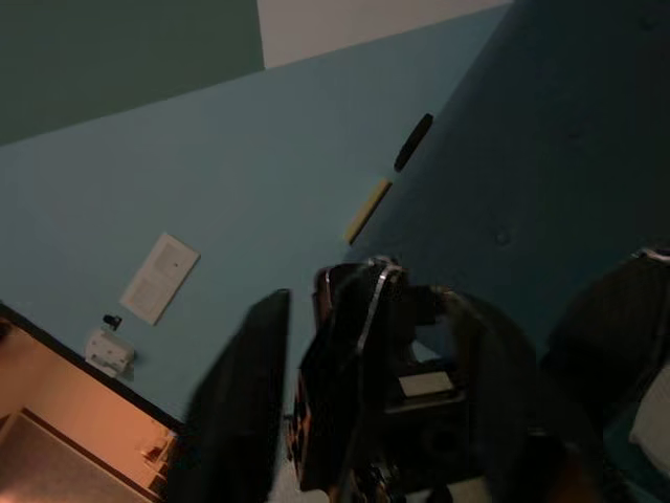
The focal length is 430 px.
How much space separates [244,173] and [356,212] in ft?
0.777

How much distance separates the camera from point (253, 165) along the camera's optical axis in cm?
84.5

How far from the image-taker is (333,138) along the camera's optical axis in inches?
32.55

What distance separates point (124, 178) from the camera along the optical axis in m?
0.871

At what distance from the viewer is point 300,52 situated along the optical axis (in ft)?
2.721

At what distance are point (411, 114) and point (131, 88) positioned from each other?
1.855ft

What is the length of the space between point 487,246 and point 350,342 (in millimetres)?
624

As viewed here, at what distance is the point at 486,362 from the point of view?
0.298 feet

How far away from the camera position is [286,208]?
0.838 m

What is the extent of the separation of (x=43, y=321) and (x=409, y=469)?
1.005m

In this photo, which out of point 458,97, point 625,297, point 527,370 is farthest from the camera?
point 458,97

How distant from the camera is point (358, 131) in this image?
82.2 cm

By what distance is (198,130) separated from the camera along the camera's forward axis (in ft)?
2.805

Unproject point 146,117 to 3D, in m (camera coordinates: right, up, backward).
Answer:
(-0.386, 0.260, -0.864)

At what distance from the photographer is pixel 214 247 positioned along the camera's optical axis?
85.4cm

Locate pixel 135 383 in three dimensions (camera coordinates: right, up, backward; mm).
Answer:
(-411, -282, -871)

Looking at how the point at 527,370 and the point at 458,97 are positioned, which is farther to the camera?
the point at 458,97

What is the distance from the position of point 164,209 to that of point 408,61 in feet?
1.851

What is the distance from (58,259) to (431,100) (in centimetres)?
82.7

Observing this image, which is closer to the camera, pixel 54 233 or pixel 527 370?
pixel 527 370

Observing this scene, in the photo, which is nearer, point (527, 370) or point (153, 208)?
point (527, 370)

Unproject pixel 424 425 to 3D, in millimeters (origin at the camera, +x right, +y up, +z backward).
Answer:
(26, -53, -125)

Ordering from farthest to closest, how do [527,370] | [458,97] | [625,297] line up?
[458,97]
[625,297]
[527,370]
